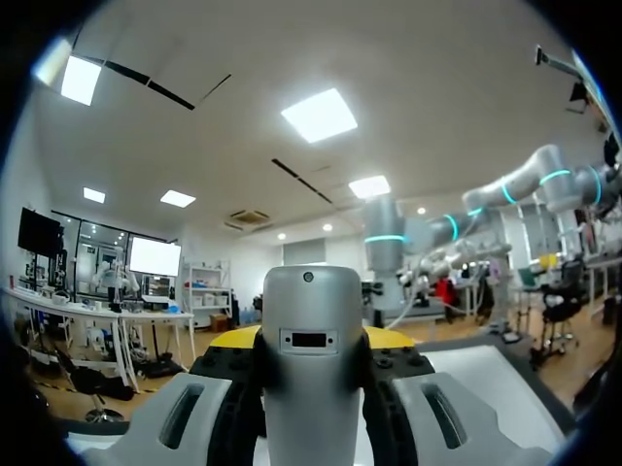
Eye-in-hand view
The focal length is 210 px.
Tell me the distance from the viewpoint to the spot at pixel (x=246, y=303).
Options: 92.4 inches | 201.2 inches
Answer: 201.2 inches
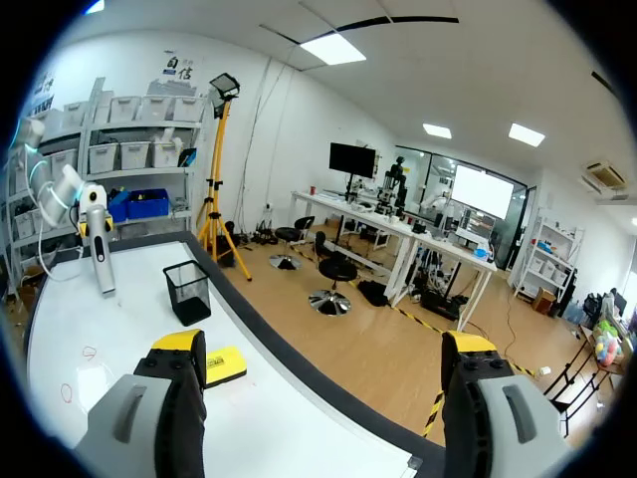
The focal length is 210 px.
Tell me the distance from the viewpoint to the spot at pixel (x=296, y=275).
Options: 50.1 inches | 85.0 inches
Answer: 85.0 inches
